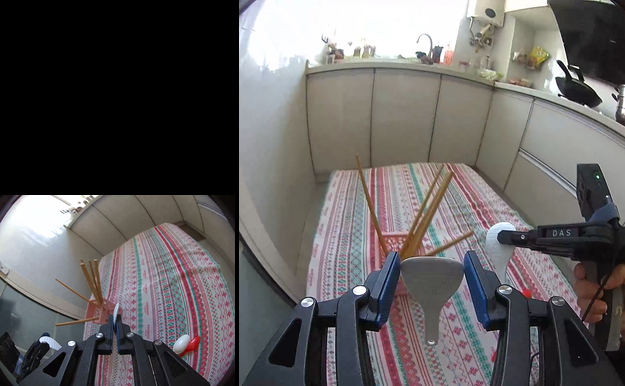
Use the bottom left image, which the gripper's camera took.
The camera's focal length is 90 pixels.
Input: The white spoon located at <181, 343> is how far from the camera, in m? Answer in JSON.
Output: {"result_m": 0.144}
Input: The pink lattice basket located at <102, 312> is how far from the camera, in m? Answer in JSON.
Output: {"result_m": 0.241}
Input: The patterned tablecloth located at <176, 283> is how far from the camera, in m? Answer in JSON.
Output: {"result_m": 0.230}
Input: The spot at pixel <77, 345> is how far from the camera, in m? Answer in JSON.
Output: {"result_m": 0.066}
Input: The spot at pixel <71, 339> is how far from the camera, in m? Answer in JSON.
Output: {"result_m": 0.434}
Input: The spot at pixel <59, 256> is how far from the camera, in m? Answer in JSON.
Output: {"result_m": 0.628}
